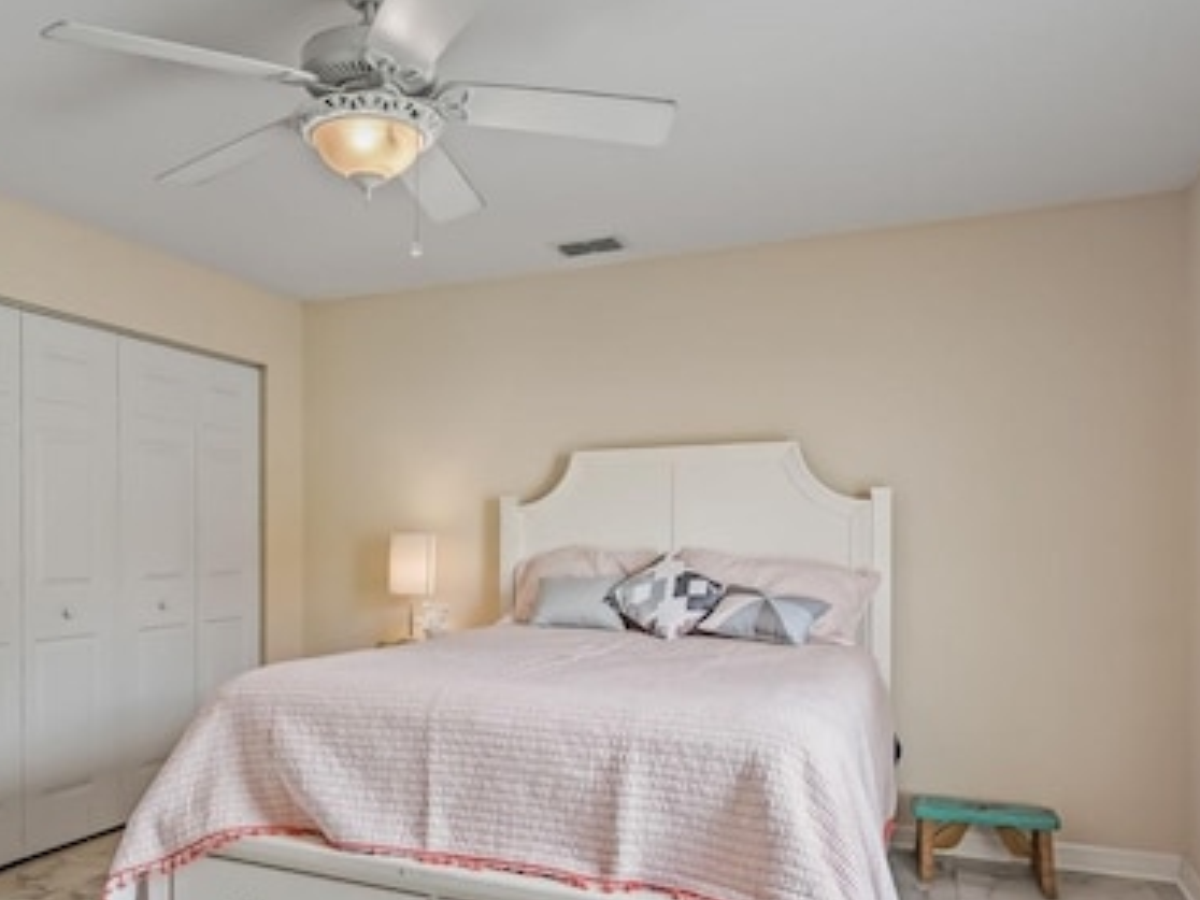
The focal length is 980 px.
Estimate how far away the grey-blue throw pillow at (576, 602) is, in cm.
367.4
